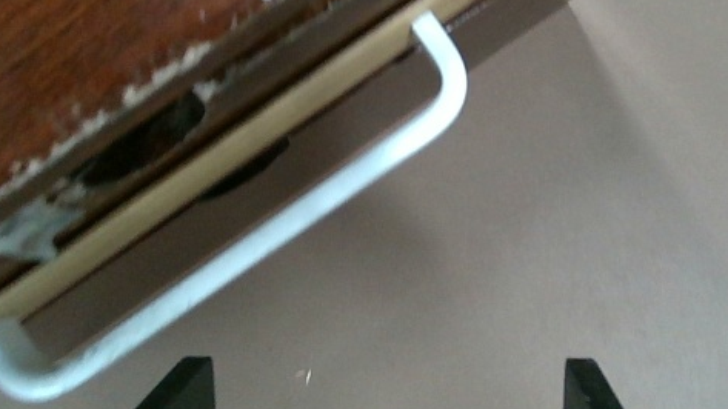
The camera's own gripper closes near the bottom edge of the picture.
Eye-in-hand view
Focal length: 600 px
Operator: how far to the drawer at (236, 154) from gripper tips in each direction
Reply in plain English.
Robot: Approximately 46 millimeters left, 64 millimeters up and 17 millimeters forward.
